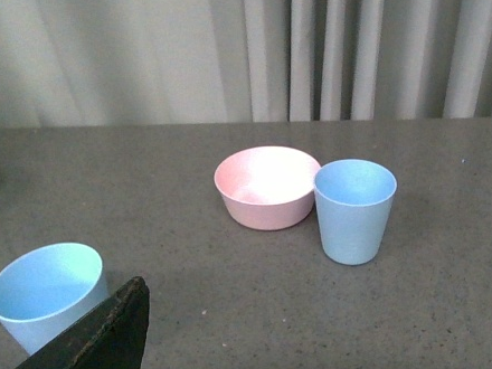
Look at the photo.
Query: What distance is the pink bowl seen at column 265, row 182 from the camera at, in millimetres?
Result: 551 mm.
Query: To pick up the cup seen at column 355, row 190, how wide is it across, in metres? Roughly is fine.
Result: 0.07 m.
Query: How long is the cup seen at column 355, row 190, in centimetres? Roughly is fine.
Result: 10 cm.
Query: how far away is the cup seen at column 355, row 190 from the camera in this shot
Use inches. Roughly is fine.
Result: 18 in.
